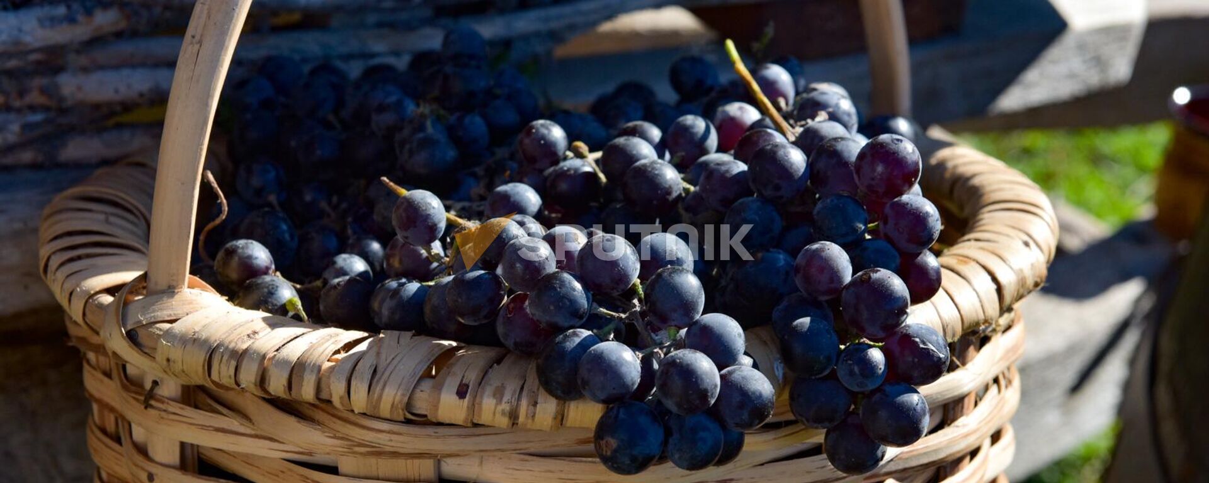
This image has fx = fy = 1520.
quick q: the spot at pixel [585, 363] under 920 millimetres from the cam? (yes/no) Yes
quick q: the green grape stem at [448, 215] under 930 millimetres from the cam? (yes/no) Yes
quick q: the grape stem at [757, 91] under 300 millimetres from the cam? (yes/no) No
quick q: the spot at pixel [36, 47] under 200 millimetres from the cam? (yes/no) No
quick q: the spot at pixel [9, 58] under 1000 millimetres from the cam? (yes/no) Yes
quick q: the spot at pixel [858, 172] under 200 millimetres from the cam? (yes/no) No
